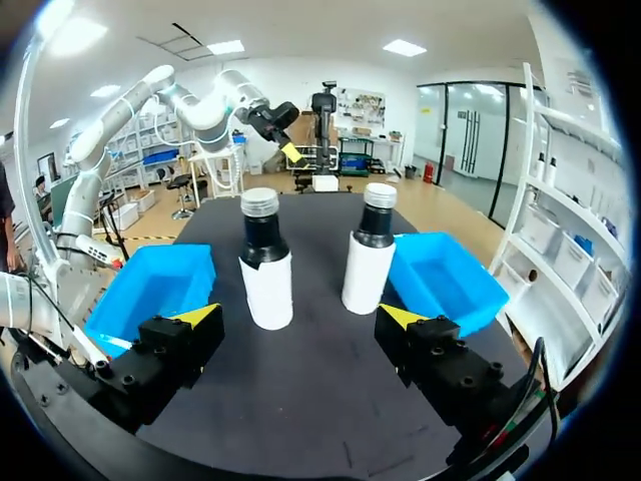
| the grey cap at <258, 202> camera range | 20.0 cm |
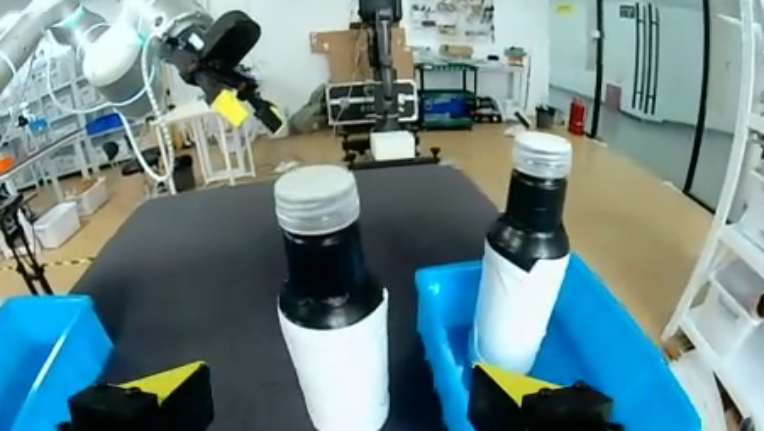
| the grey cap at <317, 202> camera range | 15.5 cm |
